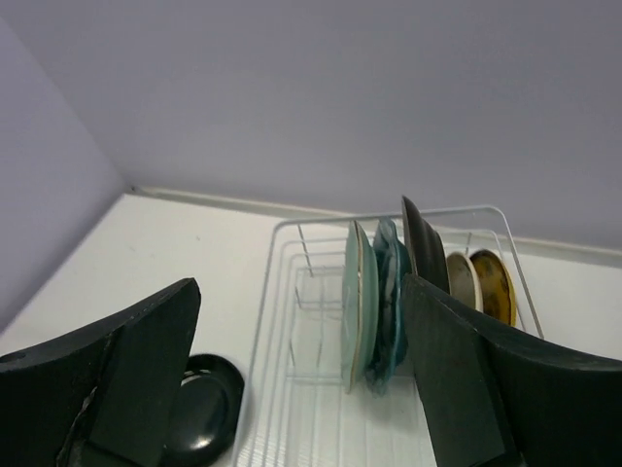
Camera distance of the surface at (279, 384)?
507 millimetres
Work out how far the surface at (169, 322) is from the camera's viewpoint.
118 millimetres
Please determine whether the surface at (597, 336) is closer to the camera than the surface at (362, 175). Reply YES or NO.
YES
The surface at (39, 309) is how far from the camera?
663 millimetres
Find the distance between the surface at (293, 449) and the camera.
452 millimetres
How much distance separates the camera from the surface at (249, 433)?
473 millimetres
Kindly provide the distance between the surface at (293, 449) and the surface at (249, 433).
61 millimetres
